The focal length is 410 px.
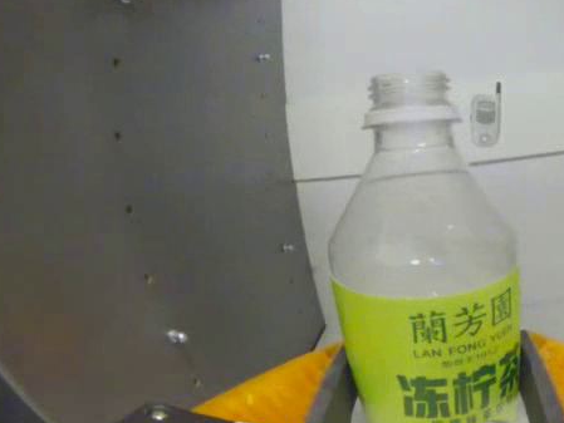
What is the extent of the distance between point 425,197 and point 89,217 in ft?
0.407

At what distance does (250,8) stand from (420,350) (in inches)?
11.60

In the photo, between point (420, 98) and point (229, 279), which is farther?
point (229, 279)

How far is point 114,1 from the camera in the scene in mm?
146

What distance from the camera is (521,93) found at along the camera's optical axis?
288 millimetres

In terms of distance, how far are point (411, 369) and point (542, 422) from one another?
41 mm

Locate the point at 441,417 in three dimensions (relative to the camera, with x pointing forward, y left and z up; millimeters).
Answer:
(106, -41, -77)

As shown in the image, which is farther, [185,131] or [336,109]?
[336,109]

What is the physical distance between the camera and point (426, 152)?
0.103m

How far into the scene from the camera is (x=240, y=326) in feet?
0.826

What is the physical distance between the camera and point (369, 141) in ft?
1.126

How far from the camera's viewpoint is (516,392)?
0.363 ft

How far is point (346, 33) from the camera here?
1.086 feet

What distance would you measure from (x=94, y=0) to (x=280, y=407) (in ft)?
0.581

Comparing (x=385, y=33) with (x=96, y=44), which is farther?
(x=385, y=33)

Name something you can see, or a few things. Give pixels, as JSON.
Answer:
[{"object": "clear uncapped bottle", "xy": [426, 299]}]

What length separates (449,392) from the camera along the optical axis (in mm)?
103

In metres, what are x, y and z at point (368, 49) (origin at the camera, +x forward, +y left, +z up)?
(0.327, -0.072, 0.165)
